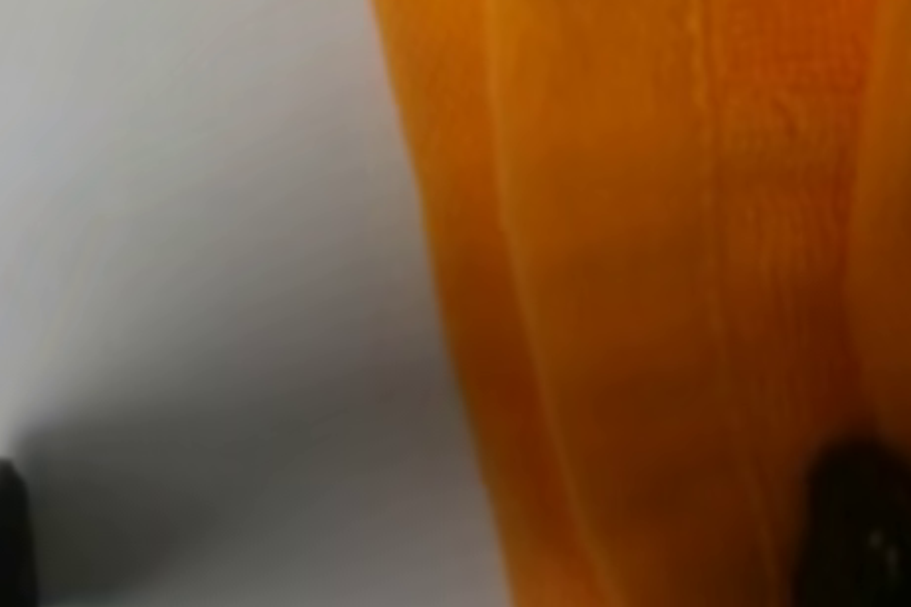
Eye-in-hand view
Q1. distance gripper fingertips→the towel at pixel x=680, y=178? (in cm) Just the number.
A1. 4.3

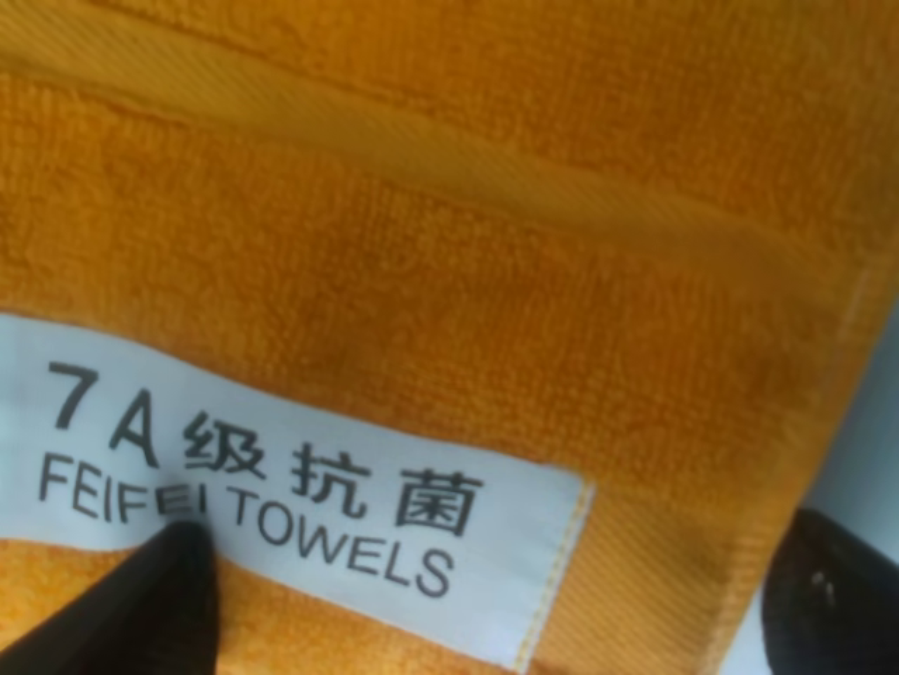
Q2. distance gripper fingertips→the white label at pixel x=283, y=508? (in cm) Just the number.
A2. 3.4

